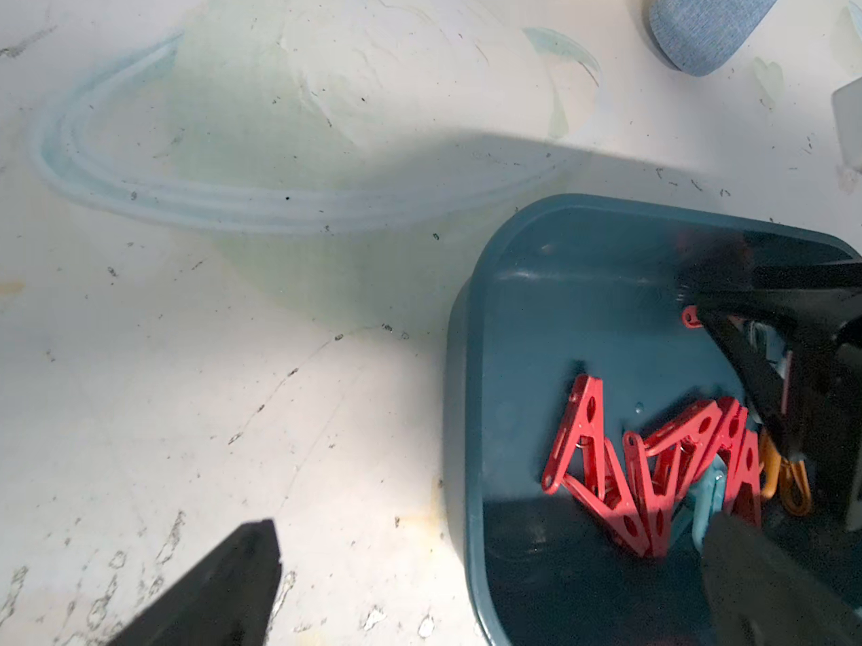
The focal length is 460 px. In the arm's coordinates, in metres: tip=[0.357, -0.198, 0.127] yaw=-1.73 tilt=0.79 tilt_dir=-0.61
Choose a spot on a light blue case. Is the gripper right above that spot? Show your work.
Light blue case: at (714, 2)
Where the gripper would land: (381, 447)
Error right in the picture ≈ 0.186 m
Error up in the picture ≈ 0.241 m
Picture right, in the arm's axes = (cos(yaw), sin(yaw)) = (cos(-1.73), sin(-1.73)) = (-0.159, -0.987)
Picture up, in the arm's axes = (-sin(yaw), cos(yaw)) = (0.987, -0.159)
Move = error right × picture right + error up × picture up = 0.186 × (-0.159, -0.987) + 0.241 × (0.987, -0.159) = (0.208, -0.222) m
New position = tip + move = (0.357, -0.198) + (0.208, -0.222) = (0.565, -0.420) m
Distance to move = √(0.208² + (-0.222)²) = 0.304 m
Lined up (within 0.02 m)? 0.304 ≥ 0.02, so no
